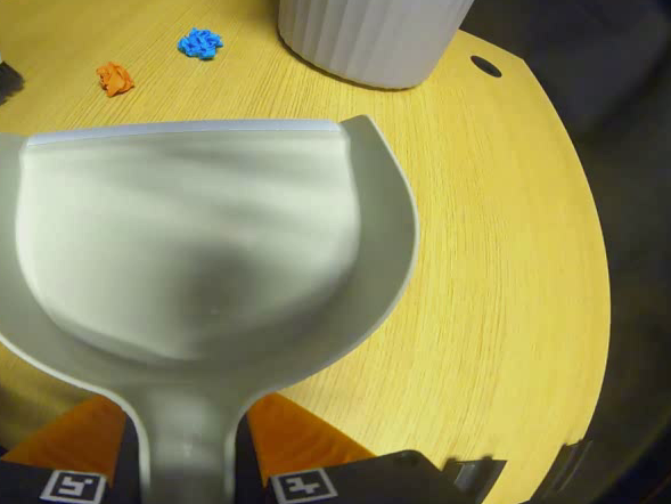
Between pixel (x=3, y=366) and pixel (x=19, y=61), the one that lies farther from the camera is pixel (x=19, y=61).
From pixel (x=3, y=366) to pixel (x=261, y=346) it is 17.1 cm.
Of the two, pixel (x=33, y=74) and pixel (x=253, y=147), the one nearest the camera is pixel (x=253, y=147).
